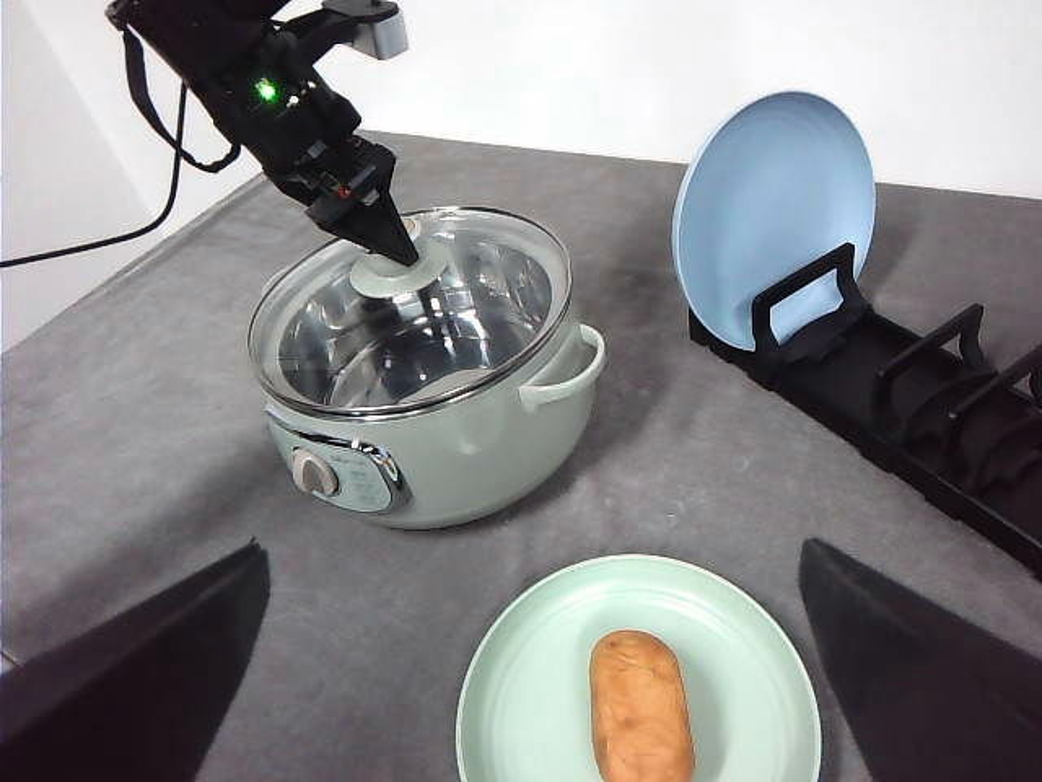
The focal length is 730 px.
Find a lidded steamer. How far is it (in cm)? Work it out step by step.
Location: (474, 458)
Edge pixels: (271, 429), (570, 319)
Size in pixels = sqrt((570 - 271)**2 + (429 - 319)**2) = 319 px
True size ~ 22.2 cm
Depth = focal length * true size / size in pixels = 730 * 22.2 / 319 = 50.8 cm
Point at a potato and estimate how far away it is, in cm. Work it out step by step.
Location: (643, 727)
Edge pixels: (592, 707), (686, 704)
Size in pixels = sqrt((686 - 592)**2 + (707 - 704)**2) = 94 px
True size ~ 5.1 cm
Depth = focal length * true size / size in pixels = 730 * 5.1 / 94 = 39.6 cm
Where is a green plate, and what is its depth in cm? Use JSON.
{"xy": [521, 686], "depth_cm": 45.3}
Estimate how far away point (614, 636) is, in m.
0.434
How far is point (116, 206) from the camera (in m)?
1.539
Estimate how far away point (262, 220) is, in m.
0.964
